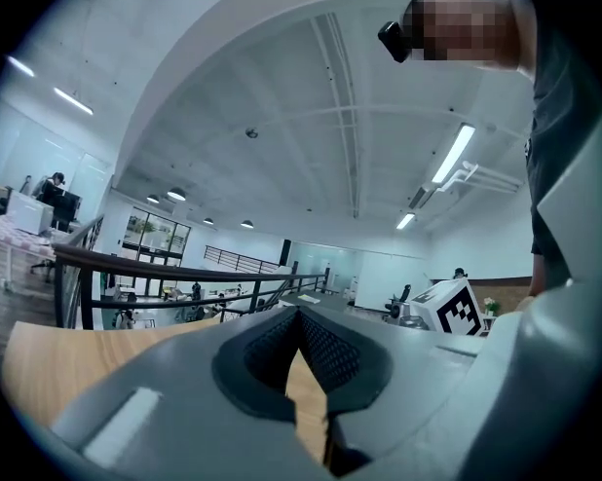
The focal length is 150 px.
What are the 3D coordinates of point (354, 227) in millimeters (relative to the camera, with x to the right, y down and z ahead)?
(2025, -494, 5425)

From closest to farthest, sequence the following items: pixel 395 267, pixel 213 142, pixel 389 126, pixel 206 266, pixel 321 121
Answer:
pixel 389 126, pixel 321 121, pixel 213 142, pixel 395 267, pixel 206 266

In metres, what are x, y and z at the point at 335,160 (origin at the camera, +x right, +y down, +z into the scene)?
(0.773, -1.770, 2.946)

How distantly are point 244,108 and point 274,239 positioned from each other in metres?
4.82

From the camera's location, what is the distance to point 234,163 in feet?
11.67

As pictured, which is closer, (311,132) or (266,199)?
(311,132)

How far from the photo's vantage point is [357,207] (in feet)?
15.38

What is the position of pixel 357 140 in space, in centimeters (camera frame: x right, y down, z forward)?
(99.6, -171.3, 214.2)

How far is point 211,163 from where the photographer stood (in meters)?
3.59

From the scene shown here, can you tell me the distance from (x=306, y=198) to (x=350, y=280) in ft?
11.49

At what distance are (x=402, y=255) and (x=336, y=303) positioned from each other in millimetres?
3958

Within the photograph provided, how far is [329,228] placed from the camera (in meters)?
5.68

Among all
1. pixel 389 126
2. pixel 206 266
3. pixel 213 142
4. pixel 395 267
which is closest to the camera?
pixel 389 126

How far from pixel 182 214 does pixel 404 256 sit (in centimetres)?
902.6

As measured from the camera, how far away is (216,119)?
6.945ft

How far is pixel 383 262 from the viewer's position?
15.874 feet

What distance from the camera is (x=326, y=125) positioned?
2096 mm

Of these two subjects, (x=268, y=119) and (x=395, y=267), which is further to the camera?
(x=395, y=267)

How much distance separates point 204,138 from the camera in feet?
8.67

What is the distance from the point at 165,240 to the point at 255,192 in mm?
5225

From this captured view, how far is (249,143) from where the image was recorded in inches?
109.98

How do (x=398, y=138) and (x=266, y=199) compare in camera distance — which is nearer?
(x=398, y=138)

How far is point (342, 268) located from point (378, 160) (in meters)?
4.07
